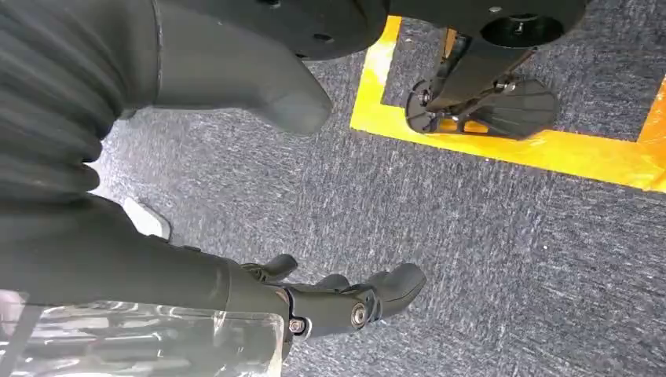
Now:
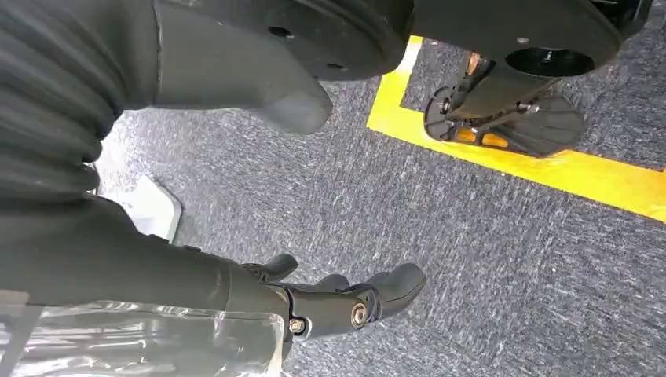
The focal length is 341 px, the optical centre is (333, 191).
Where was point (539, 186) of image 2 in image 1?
[522, 167]
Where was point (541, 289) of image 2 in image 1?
[535, 268]
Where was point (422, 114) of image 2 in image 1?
[403, 109]
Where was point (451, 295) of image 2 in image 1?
[448, 284]
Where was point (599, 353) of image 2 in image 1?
[597, 324]
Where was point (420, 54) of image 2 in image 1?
[395, 52]
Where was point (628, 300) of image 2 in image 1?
[619, 268]
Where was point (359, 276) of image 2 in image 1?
[356, 275]
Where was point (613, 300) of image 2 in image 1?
[605, 270]
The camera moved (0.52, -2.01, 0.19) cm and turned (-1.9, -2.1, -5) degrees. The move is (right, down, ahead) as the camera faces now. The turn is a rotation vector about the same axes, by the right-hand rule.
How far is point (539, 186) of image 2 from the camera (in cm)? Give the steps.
In image 1: (522, 167)
Lens distortion: small
Corrected for the turn = (522, 167) rotated by (1.9, 2.1, 5) degrees = (541, 173)
Parallax in y = 173 - 186 = -13 px
Pixels from centre = 173 - 191 = -18 px
Depth = (focal length * move down - pixels from centre * move ahead) / parallax = (341 * (-2.01) - (-18) * 0.19) / (-13) = (-685.41 - (-3.42)) / (-13) = -681.99 / (-13) = 52.5 cm
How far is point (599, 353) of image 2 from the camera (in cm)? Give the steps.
In image 1: (597, 324)
Lens distortion: small
Corrected for the turn = (597, 324) rotated by (1.9, 2.1, 5) degrees = (601, 338)
Parallax in y = 338 - 353 = -15 px
Pixels from centre = 338 - 191 = 147 px
Depth = (focal length * move down - pixels from centre * move ahead) / parallax = (341 * (-2.01) - 147 * 0.19) / (-15) = (-685.41 - 27.93) / (-15) = -713.34 / (-15) = 47.6 cm
